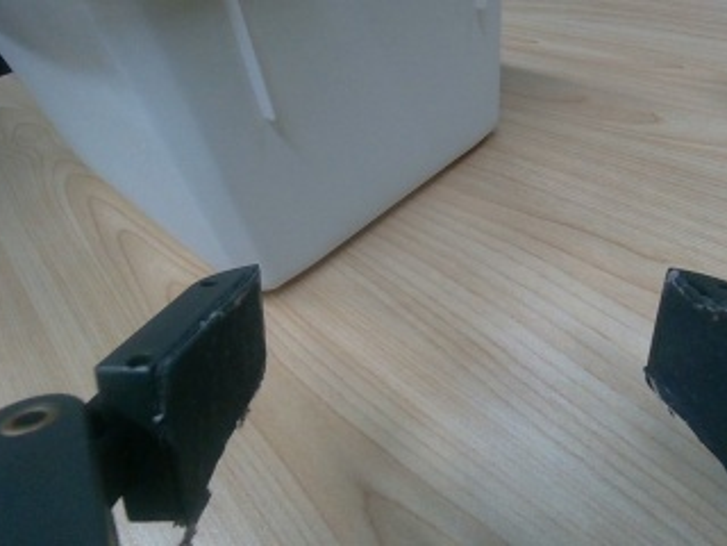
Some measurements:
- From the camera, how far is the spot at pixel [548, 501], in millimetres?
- 120 mm.
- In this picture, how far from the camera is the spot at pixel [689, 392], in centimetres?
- 8.2 cm.
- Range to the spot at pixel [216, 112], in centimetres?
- 14.6 cm.
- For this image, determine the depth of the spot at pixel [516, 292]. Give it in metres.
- 0.172 m.
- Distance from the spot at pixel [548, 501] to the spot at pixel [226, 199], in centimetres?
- 12.9 cm.
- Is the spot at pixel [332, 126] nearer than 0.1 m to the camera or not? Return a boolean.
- False
